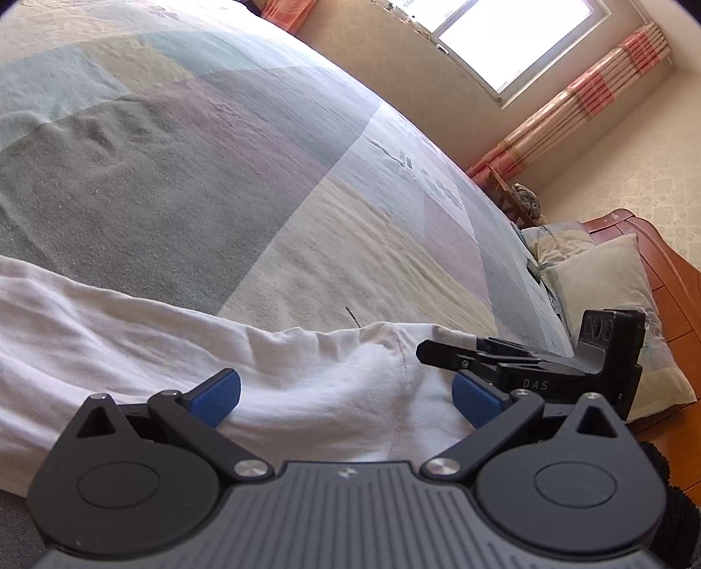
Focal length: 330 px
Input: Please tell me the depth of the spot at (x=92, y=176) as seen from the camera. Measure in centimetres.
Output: About 17.8 cm.
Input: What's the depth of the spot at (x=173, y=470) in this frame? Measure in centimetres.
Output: That's 5.4 cm.
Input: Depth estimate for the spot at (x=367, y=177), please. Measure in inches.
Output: The depth is 18.8 in.
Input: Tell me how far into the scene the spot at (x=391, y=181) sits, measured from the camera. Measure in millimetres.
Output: About 533 mm.
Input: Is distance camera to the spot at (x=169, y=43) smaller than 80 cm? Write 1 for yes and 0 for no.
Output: 1
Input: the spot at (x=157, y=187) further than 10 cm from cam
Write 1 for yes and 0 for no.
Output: 1
